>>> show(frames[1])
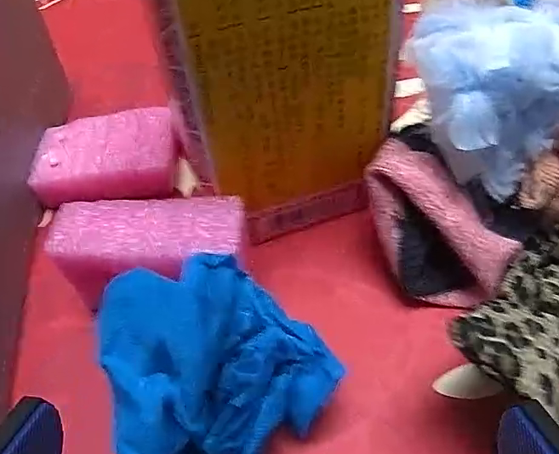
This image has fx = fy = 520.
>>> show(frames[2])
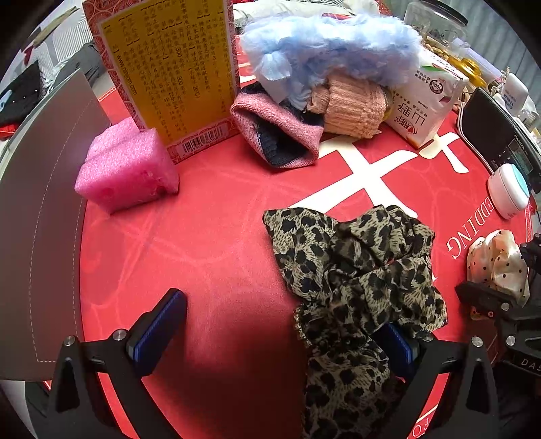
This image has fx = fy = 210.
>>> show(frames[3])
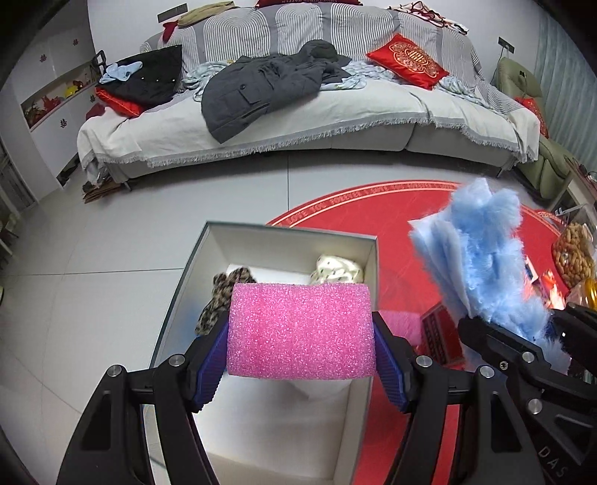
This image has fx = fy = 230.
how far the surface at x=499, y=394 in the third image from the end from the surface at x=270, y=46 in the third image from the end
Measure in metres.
Around 0.141 metres, point to point.
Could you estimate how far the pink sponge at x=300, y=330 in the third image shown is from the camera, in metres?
Roughly 0.098 metres.
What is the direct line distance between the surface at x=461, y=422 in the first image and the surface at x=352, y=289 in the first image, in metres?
0.066 metres
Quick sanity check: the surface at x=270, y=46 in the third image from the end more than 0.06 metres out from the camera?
yes
